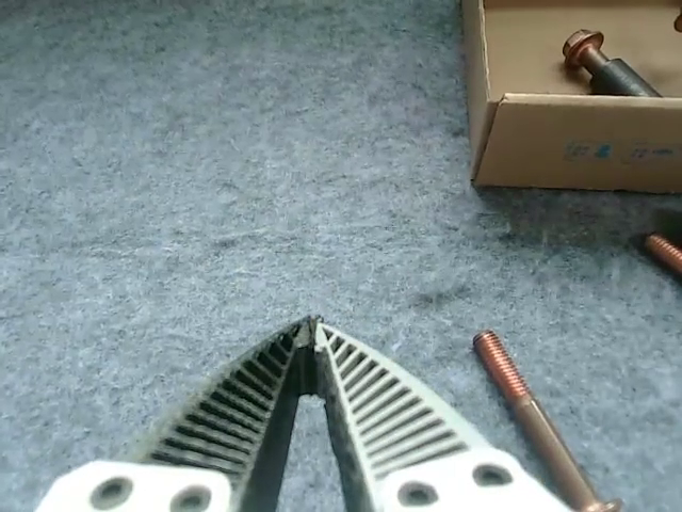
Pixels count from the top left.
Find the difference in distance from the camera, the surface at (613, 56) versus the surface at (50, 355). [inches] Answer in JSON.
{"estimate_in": 2.3}

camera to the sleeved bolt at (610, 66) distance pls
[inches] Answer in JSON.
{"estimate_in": 9.1}

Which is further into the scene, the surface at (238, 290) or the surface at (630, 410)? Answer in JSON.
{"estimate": "surface at (238, 290)"}

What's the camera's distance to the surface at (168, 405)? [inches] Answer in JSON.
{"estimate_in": 7.3}

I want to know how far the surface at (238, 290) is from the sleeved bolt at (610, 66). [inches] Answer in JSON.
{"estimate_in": 8.0}

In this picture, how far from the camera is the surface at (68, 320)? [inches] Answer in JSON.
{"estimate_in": 8.1}

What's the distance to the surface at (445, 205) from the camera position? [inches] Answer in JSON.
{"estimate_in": 8.7}

